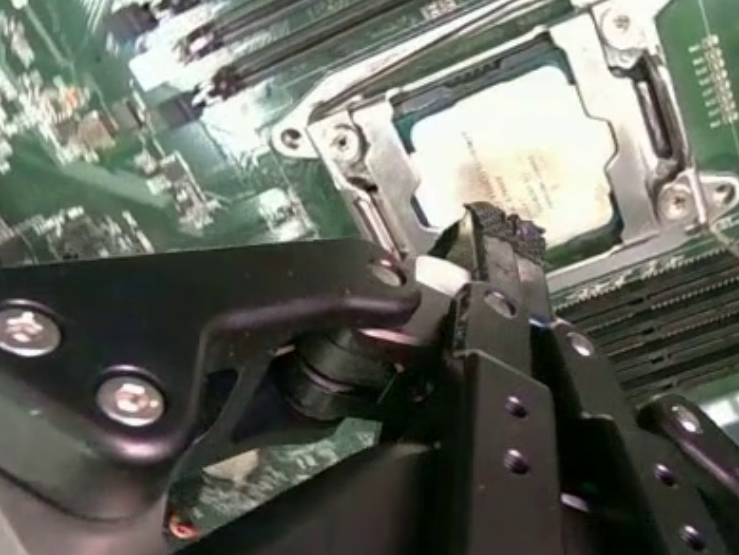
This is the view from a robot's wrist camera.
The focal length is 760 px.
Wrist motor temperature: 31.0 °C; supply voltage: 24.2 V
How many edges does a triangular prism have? A triangular prism has nine edges.
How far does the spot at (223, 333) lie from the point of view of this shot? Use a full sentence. The camera depth at the spot at (223, 333) is 8.7cm.
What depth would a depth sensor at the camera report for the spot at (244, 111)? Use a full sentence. In this image, the depth of the spot at (244, 111) is roughly 18.8cm.
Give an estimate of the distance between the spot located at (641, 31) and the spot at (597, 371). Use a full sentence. Measured point to point, the spot located at (641, 31) and the spot at (597, 371) are 8.8cm apart.
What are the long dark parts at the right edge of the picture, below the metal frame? A row of black slots
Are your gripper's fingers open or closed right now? They look closed or very nearly closed, with the fingertips close together.
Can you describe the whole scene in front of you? A green circuit board fills the background, with a processor held in a metal frame near the top right and rows of dark slots around it. My black gripper covers much of the lower part of the view, with its fingertips reaching toward the processor.
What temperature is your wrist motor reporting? 31.0 °C
